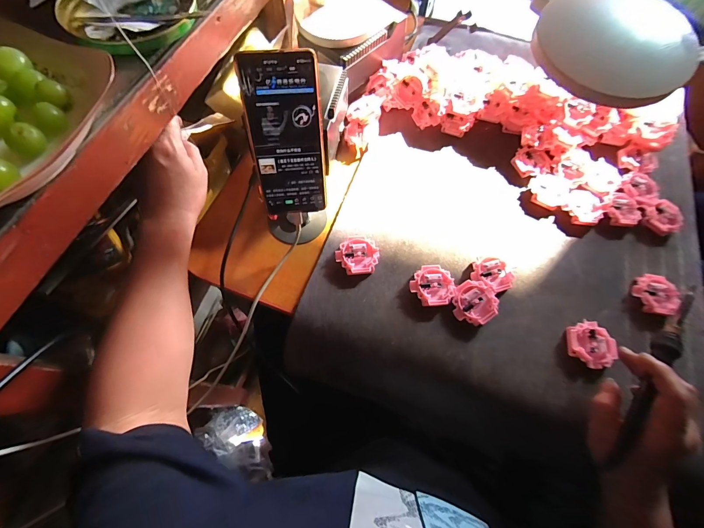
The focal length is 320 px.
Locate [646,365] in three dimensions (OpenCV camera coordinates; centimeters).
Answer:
(28.7, 9.9, 31.1)

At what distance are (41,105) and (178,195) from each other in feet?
0.41

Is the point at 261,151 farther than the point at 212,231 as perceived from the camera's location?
No

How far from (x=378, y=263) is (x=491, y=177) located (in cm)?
23.5

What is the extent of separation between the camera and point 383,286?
41.1 cm

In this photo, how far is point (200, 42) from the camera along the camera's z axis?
0.35m

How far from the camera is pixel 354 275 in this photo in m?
0.41

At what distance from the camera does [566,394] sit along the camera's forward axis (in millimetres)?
370

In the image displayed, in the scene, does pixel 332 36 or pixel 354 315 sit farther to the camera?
pixel 332 36

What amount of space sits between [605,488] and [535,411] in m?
0.09

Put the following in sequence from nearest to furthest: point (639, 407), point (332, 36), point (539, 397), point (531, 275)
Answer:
1. point (639, 407)
2. point (539, 397)
3. point (531, 275)
4. point (332, 36)

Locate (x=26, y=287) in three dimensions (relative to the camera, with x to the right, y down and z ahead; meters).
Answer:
(-0.266, 0.019, 0.262)

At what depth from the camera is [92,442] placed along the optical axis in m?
0.25

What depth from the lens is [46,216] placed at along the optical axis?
26.0 cm

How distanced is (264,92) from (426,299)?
28.7 cm

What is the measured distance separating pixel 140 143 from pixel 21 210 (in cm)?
11.8

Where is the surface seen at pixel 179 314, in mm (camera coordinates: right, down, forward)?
(-187, 54, 348)

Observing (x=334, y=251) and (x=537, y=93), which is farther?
(x=537, y=93)

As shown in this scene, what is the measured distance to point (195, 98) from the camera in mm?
469

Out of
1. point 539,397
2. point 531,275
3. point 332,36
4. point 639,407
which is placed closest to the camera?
point 639,407

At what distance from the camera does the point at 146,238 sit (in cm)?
34.0

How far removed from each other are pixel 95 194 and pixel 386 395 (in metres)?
0.38

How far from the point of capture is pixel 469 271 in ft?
1.37
